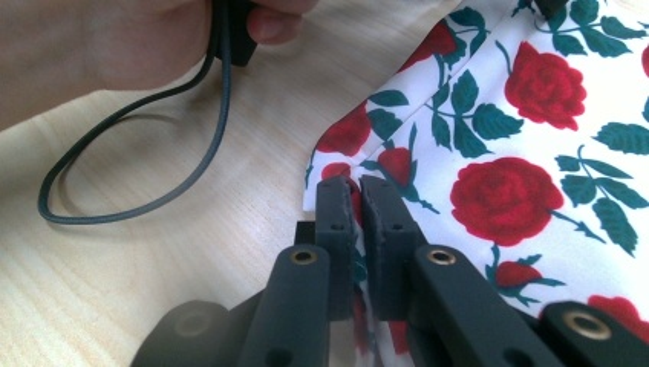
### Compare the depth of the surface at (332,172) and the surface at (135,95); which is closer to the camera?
surface at (332,172)

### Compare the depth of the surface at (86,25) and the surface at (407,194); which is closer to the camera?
surface at (86,25)

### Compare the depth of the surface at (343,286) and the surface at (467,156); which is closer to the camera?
surface at (343,286)

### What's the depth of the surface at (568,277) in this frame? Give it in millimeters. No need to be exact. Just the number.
81

